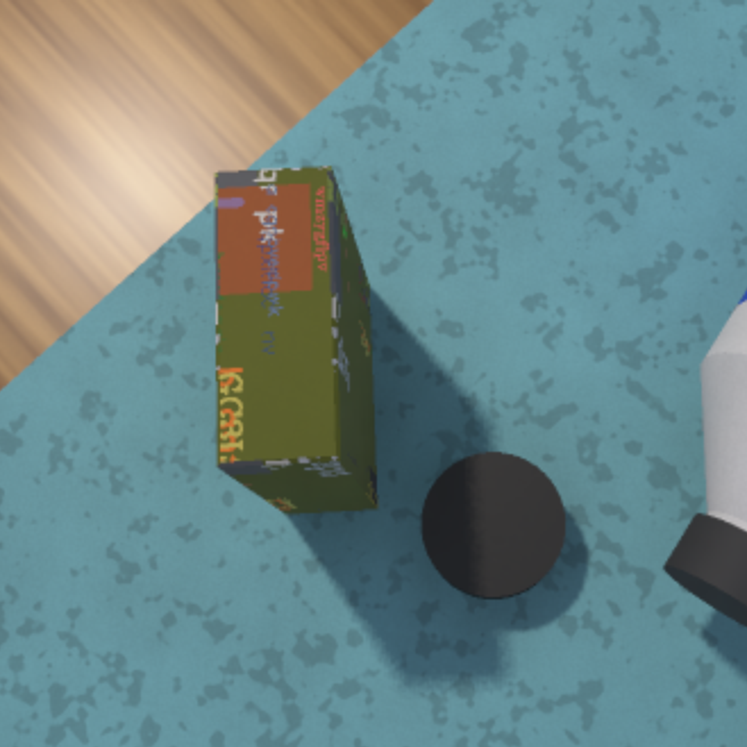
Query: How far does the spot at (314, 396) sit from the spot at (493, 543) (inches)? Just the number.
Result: 2.9
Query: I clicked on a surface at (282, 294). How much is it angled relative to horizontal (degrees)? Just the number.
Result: 0
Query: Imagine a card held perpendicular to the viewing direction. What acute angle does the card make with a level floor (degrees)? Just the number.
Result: 14
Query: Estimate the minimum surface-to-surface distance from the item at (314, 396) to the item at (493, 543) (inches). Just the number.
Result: 0.5
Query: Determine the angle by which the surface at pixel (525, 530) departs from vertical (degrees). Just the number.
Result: 90
